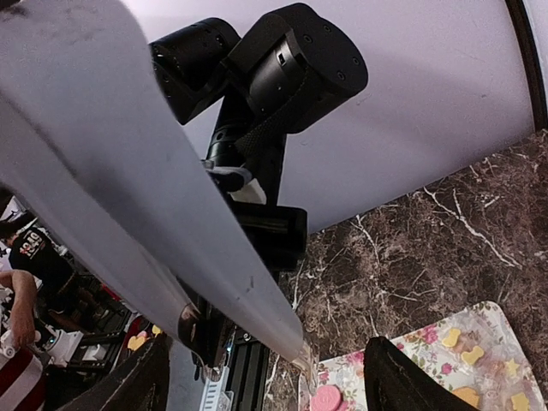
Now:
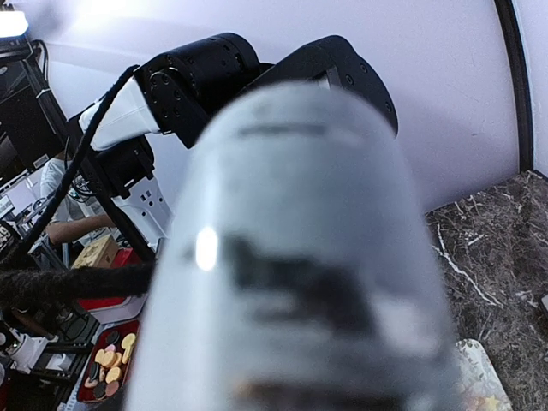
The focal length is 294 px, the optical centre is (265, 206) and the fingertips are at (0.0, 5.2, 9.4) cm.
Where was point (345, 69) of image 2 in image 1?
[303, 30]
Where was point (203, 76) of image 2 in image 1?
[186, 58]
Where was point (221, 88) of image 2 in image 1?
[205, 67]
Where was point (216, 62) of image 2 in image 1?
[198, 45]
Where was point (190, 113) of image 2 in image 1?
[179, 92]
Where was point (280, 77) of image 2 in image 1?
[245, 48]
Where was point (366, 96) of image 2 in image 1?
[328, 53]
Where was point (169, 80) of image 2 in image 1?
[157, 66]
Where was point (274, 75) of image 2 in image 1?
[240, 47]
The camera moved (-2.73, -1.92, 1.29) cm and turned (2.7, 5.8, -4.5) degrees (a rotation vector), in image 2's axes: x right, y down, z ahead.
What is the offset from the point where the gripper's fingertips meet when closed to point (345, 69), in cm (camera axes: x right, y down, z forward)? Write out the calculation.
In image 1: (303, 30)
Lens distortion: noticeable, but triangulation still works here
Without the rotation = (303, 30) rotated by (-2.7, -5.8, 4.5) degrees = (285, 52)
Disparity in x = 285 − 345 = -60 px
Pixels from centre = 285 − 265 = 20 px
Depth = (focal length × move right − pixels from centre × move ahead) / disparity = (294 × (-2.73) − 20 × 1.29) / (-60) = (-802.62 − 25.8) / (-60) = -828.42 / (-60) = 13.8 cm
Right of the camera ≈ 4.1 cm
Down from the camera ≈ -7.1 cm
Offset = (right, down, depth) − fingertips = (4.1, -7.1, 13.8) − (0.0, 5.2, 9.4) = (4.1, -12.3, 4.4) cm
Between the fingers? no
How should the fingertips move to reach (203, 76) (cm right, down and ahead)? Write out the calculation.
In image 1: (186, 58)
Lens distortion: too large to triangulate
Estimated depth ≈ 16.7 cm
Right of the camera ≈ -3.9 cm
Down from the camera ≈ -8.0 cm
Offset = (right, down, depth) − fingertips = (-3.9, -8.0, 16.7) − (0.0, 5.2, 9.4) = (-3.9, -13.2, 7.3) cm
Between the fingers? no
